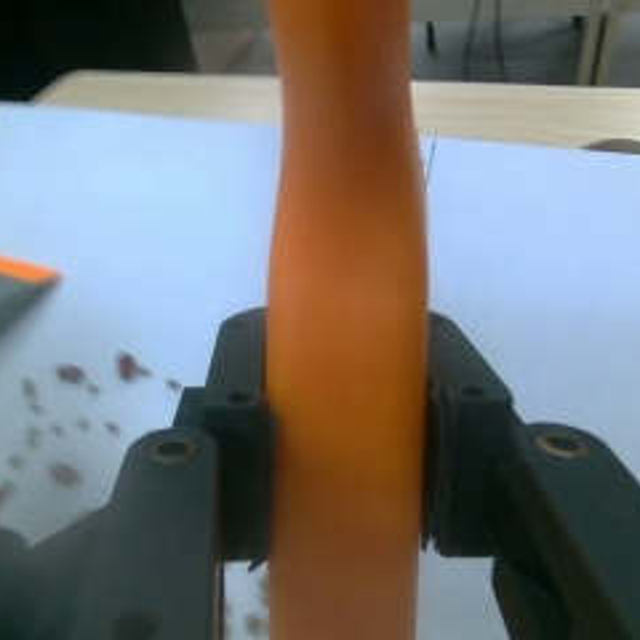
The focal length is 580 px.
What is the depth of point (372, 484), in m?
0.08
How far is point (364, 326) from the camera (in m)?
0.08
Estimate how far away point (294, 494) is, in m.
0.08
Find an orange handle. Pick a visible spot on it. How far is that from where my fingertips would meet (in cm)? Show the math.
Where the fingertips would meet: at (324, 352), depth ≈ 11.2 cm
Orange handle: at (348, 286), depth ≈ 7.7 cm
Forward = object depth - fingertip depth = 7.7 - 11.2 = -3.5 cm
Right of the fingertips ≈ 0.0 cm
Down from the fingertips ≈ -1.1 cm
Straight-line distance = sqrt(forward^2 + right^2 + down^2) = sqrt((-3.5)^2 + 0.0^2 + (-1.1)^2) = 3.7 cm
